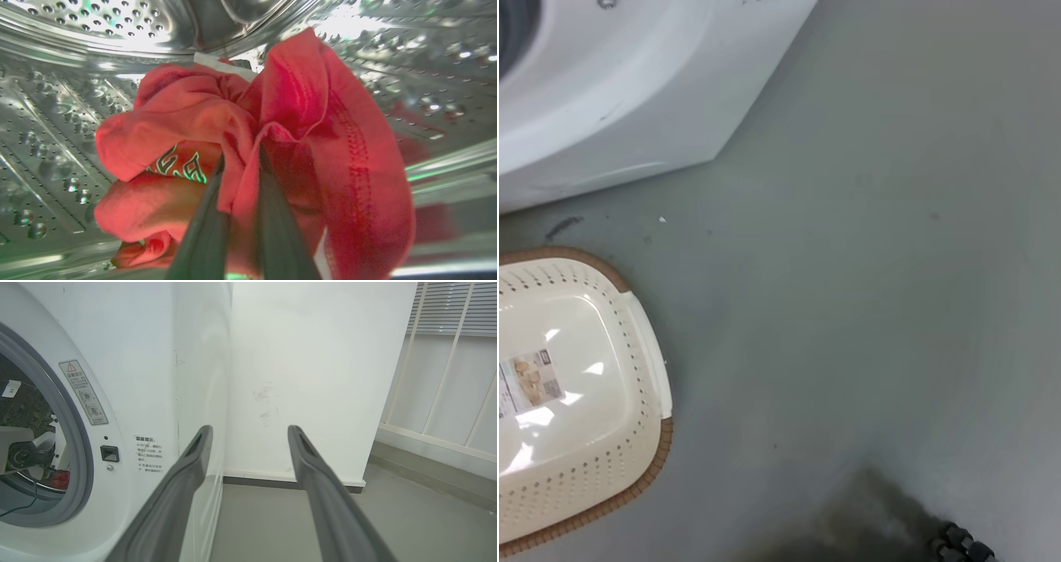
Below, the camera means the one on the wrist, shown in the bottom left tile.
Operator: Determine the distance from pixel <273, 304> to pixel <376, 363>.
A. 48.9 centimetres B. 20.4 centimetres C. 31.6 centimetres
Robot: A
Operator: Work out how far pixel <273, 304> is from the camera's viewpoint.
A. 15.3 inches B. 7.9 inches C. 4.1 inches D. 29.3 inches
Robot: D
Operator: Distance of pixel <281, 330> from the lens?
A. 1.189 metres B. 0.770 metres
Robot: B
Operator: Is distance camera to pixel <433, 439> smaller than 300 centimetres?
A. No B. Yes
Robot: B
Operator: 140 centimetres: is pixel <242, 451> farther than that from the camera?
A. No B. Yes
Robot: A
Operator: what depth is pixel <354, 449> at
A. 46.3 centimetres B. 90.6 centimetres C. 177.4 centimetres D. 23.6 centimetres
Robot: B
